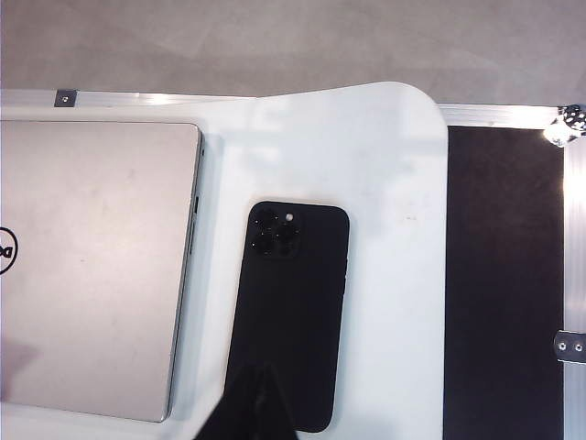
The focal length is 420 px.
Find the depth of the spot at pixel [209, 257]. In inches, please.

13.2

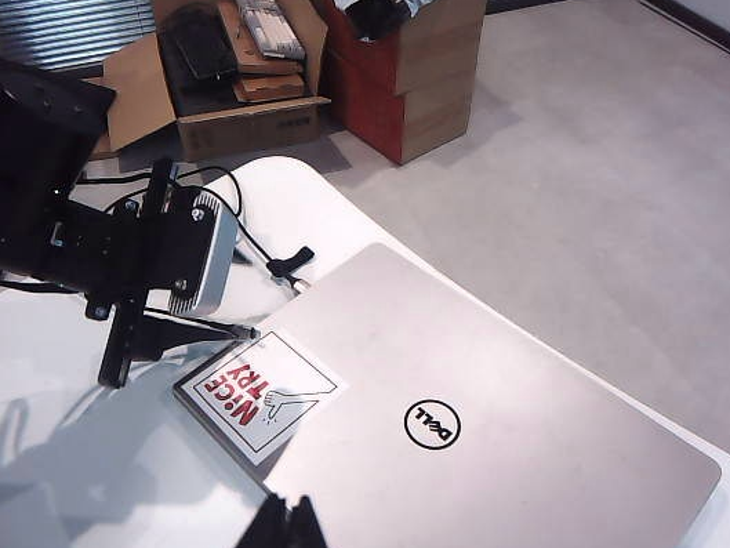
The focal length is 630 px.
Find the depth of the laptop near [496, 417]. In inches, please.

17.8

